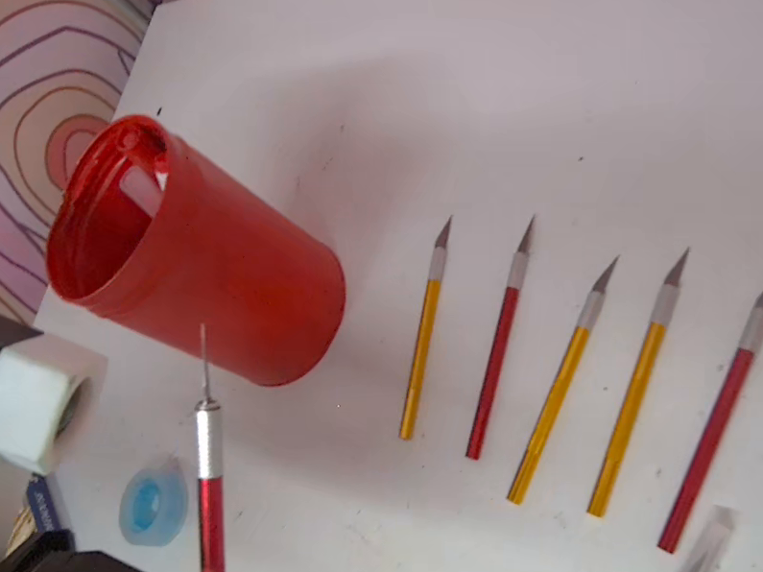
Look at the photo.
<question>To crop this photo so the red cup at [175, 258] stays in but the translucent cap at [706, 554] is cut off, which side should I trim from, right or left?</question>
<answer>right</answer>
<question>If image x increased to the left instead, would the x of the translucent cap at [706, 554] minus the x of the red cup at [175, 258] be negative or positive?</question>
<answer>negative</answer>
